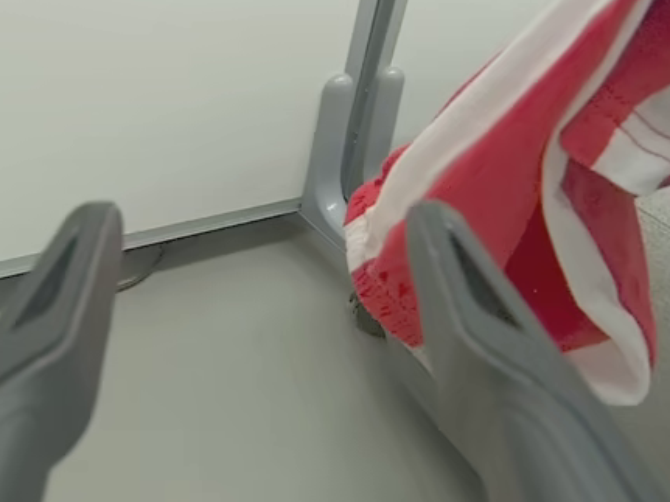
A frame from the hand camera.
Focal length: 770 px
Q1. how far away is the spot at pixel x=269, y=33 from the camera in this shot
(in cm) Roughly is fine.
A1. Around 76 cm.

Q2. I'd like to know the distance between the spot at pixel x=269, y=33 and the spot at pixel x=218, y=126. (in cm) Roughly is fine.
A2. The distance is about 11 cm.

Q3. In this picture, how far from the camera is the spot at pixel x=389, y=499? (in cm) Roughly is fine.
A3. 71 cm from the camera.

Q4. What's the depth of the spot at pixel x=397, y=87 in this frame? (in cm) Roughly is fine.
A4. The depth is 92 cm.

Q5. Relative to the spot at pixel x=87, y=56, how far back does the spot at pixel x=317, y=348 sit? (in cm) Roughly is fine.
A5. That's about 19 cm.

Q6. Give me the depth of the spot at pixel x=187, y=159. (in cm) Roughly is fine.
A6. I'd say 80 cm.

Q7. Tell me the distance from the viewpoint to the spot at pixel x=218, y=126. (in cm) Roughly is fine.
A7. The camera is 80 cm from the spot at pixel x=218, y=126.

